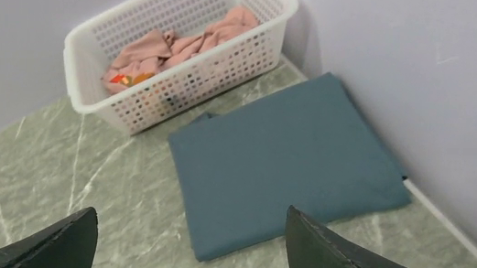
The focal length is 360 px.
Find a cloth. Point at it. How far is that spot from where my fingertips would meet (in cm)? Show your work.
Where the fingertips would meet: pixel (189, 217), depth ≈ 14.9 cm
Cloth: pixel (298, 147), depth ≈ 44.9 cm
Ahead = object depth − fingertip depth = 44.9 − 14.9 = 30.0 cm
Right of the fingertips ≈ 12.4 cm
Down from the fingertips ≈ -5.0 cm
Total distance = √(ahead² + right² + down²) = √(30.0² + 12.4² + (-5.0)²) = 32.8 cm
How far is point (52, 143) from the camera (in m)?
0.65
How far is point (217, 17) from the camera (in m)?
0.70
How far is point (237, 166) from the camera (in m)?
0.46
